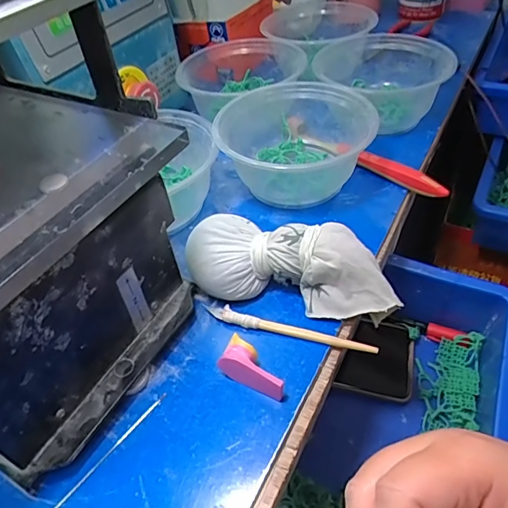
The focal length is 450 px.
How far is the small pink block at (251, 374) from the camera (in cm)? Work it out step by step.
Opposite edges: (224, 350), (283, 397)
True span across the view ≈ 4.6 cm
Span in the image = √((283 − 224)² + (397 − 350)²) = 75 px
Distance = focal length × true span / span in the image = 450 × 4.6 / 75 = 27.6 cm
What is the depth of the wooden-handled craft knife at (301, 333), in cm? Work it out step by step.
Opposite edges: (205, 306), (375, 354)
True span across the view ≈ 11.9 cm
Span in the image = √((375 − 205)² + (354 − 306)²) = 177 px
Distance = focal length × true span / span in the image = 450 × 11.9 / 177 = 30.3 cm
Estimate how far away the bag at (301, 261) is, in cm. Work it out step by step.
Opposite edges: (185, 258), (390, 285)
True span across the view ≈ 14.4 cm
Span in the image = √((390 − 185)² + (285 − 258)²) = 207 px
Distance = focal length × true span / span in the image = 450 × 14.4 / 207 = 31.3 cm
